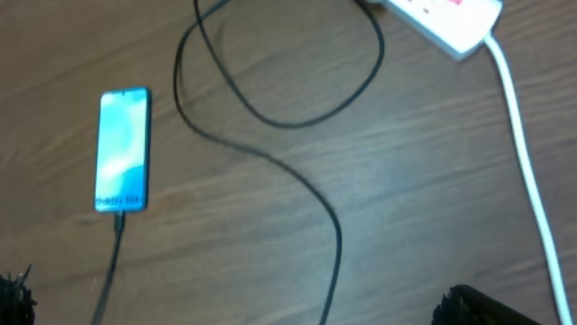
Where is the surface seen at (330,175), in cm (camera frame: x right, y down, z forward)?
(4.4, 1.4, 45.9)

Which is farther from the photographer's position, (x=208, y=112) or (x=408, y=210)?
(x=208, y=112)

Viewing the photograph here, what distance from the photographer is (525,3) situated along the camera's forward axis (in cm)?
44.5

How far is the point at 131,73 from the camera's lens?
0.539 m

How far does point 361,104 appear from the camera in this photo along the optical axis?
46.4cm

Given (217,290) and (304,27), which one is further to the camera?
(304,27)

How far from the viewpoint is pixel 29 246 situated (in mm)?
530

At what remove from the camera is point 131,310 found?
1.585 feet

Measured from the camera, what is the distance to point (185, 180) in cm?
49.5

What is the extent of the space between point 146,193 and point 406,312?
31.6cm

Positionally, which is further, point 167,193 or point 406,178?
point 167,193

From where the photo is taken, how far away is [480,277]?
413 mm

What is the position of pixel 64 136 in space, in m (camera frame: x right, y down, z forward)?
(-0.310, -0.035, 0.548)

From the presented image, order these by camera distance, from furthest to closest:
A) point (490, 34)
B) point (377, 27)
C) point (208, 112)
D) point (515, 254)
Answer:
point (208, 112)
point (377, 27)
point (490, 34)
point (515, 254)

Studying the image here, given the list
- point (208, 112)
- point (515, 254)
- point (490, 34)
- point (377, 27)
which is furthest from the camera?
point (208, 112)

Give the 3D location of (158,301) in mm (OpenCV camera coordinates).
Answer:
(-151, 161, 477)

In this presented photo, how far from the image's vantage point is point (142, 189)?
49.7cm

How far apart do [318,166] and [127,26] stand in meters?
0.331

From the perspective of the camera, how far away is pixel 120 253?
1.633 feet

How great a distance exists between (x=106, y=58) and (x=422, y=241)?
1.500ft

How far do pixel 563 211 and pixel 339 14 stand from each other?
29.6 centimetres

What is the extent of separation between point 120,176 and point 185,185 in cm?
8.8

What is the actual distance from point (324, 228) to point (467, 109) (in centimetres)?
18.8
